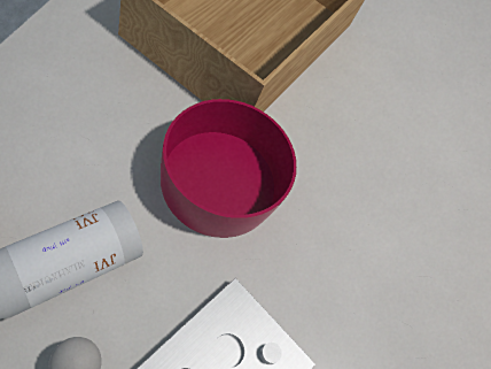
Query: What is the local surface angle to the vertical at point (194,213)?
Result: 3 deg
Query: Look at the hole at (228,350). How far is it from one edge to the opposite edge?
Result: 2.4 centimetres
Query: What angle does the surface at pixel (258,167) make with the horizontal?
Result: 0 deg
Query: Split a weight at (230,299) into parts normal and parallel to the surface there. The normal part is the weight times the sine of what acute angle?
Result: 90 deg
